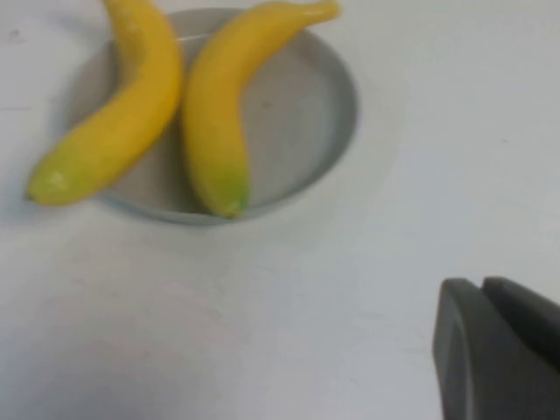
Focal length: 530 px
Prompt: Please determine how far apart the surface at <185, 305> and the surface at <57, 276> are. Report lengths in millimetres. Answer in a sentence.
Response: Measured point to point, the surface at <185, 305> and the surface at <57, 276> are 74mm apart.

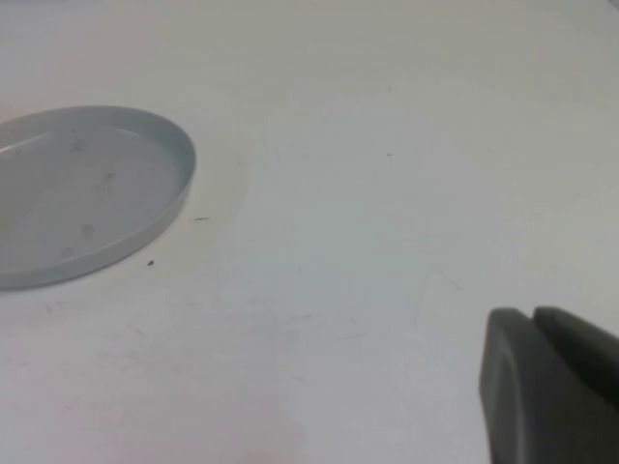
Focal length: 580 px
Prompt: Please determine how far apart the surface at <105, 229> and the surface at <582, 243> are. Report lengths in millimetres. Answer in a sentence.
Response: Measured point to point, the surface at <105, 229> and the surface at <582, 243> are 297mm apart.

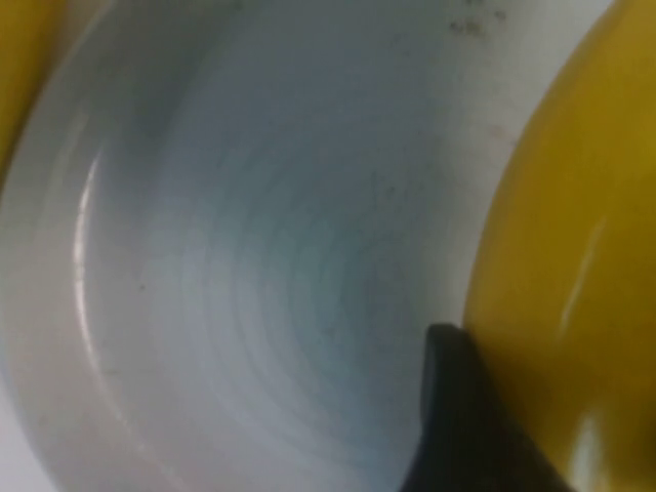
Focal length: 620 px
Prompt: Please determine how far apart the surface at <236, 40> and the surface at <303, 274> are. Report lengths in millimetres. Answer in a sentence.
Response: Measured point to point, the surface at <236, 40> and the surface at <303, 274> are 63mm apart.

